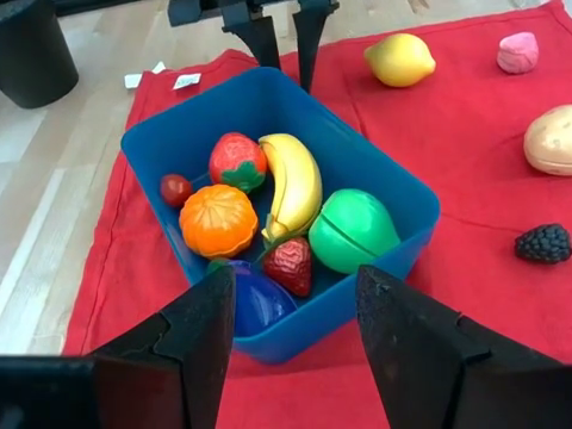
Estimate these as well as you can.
Input: Moving left or right — which one takes the gripper toward the green fruit at (353, 229)?
Output: Right
Input: Is the Euclidean distance from the gripper fingertips to the banana greater than 40 centimeters?
Output: No
Input: Determine whether a 5 centimeters forward translation of the gripper moves the fingertips beyond the point level with the green fruit at (353, 229).
Output: No
